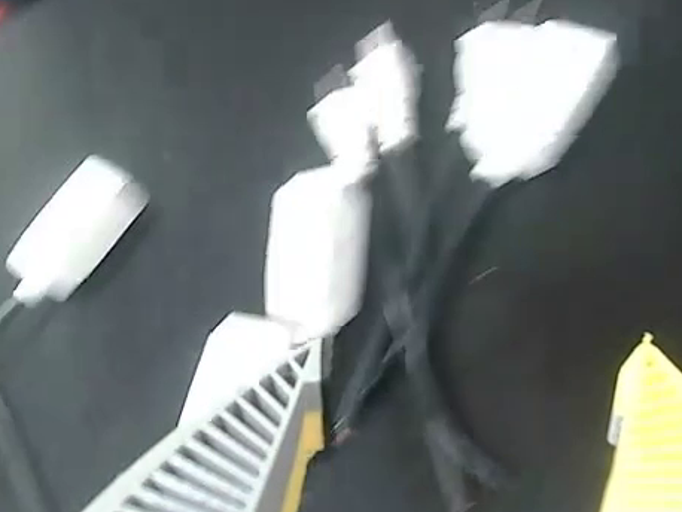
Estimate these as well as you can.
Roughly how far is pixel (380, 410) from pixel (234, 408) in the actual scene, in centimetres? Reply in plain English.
Approximately 12.7 centimeters.
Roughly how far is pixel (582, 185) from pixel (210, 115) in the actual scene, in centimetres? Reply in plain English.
Approximately 16.3 centimeters.
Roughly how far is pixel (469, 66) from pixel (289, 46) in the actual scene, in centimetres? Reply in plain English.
Approximately 8.7 centimeters.
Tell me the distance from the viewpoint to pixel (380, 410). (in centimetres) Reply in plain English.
22.8 centimeters.
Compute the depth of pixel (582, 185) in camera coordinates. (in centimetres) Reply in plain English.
About 23.6 centimeters.
